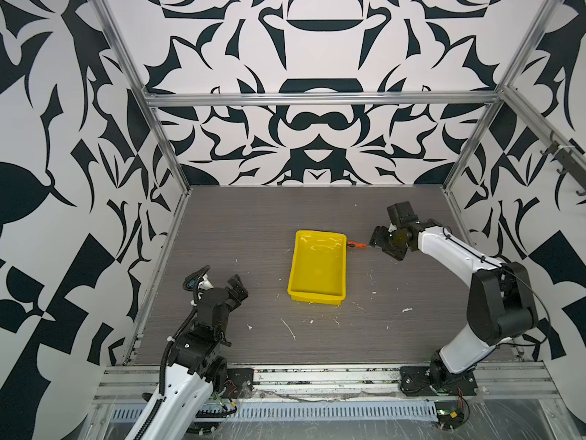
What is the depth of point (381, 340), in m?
0.830
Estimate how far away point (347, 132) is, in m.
1.076
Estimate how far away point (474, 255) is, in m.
0.535
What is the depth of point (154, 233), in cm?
105.3
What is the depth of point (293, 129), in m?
1.075
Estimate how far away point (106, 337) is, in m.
0.785
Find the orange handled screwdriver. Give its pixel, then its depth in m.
(351, 244), 1.015 m
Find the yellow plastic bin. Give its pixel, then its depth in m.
(318, 268), 0.988 m
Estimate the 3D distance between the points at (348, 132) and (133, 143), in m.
0.757
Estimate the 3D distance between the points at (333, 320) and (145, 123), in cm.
94.6
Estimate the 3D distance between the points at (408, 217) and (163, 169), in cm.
96.4
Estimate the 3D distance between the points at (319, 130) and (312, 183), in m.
0.265
